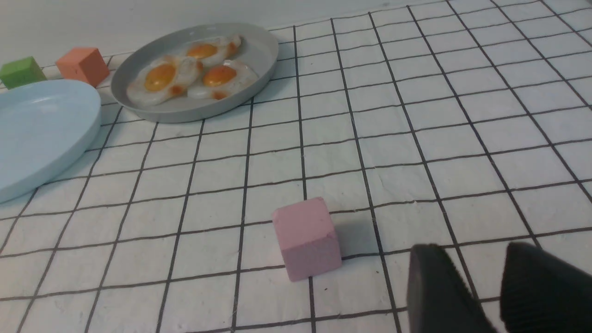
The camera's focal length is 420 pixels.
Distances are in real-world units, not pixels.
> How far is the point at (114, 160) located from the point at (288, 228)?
9 inches.
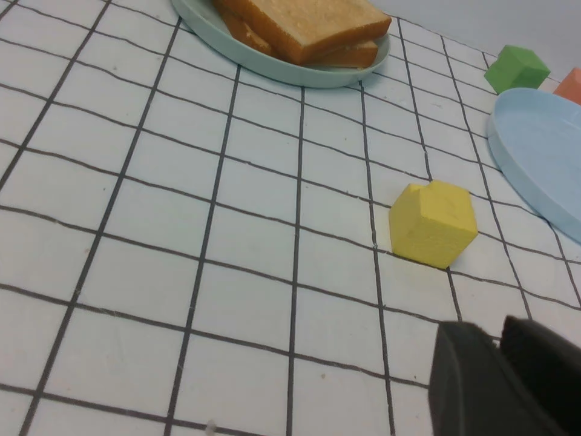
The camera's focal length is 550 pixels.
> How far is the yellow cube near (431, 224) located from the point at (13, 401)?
8 inches.
